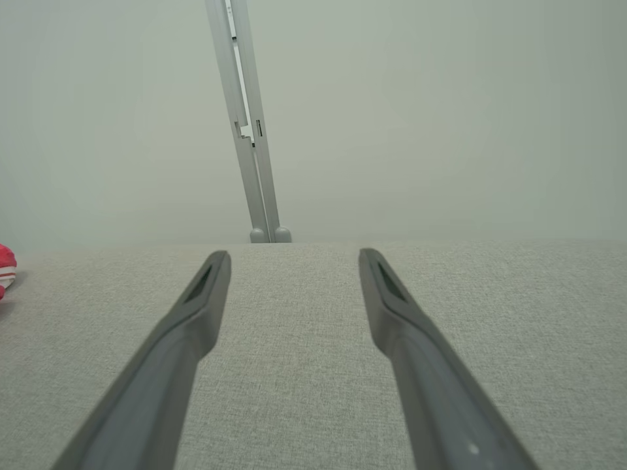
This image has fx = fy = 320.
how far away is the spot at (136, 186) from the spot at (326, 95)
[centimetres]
approximately 53.2 centimetres
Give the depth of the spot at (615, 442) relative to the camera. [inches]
approximately 7.9 inches
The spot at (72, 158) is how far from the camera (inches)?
approximately 30.6 inches
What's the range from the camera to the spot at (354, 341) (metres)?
approximately 0.282 metres
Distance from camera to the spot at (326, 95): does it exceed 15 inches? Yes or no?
yes
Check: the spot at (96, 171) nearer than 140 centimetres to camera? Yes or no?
yes
